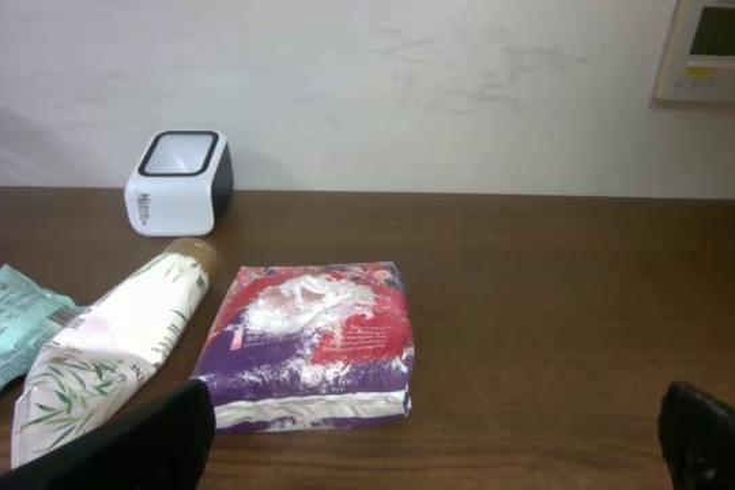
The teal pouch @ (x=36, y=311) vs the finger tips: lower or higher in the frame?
The teal pouch @ (x=36, y=311) is higher in the frame.

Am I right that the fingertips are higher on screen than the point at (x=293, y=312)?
No.

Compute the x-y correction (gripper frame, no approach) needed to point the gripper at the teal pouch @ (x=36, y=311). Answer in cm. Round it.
It's 29 cm left and 10 cm down.

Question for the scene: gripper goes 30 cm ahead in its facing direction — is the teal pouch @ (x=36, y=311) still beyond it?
no

